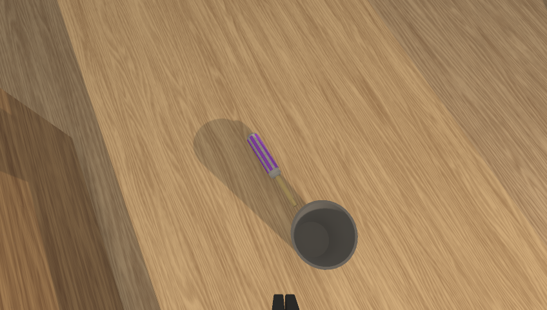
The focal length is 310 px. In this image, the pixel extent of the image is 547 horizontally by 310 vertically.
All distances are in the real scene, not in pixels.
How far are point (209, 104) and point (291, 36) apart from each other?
186 mm

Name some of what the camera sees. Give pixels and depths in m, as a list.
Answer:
- screwdriver [268,163]: 0.429 m
- cup [324,234]: 0.414 m

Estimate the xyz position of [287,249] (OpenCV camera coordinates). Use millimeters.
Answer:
(18, 125, 409)

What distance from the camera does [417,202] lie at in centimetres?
44.1

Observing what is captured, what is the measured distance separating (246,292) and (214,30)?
41.0cm

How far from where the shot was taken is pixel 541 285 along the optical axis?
413mm

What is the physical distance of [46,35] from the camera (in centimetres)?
130.5

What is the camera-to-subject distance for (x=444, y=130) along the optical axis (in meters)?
0.483

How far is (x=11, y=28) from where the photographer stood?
1.307 meters

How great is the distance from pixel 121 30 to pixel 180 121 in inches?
7.80

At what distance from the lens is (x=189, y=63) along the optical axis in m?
0.496

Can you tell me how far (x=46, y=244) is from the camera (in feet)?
2.422

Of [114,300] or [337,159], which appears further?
[114,300]

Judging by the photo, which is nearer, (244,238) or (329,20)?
(244,238)

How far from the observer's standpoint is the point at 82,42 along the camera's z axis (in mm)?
498

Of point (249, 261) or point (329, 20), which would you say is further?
point (329, 20)

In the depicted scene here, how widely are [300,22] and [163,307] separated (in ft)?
1.577

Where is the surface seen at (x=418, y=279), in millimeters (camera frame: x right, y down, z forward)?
(190, 163, 406)
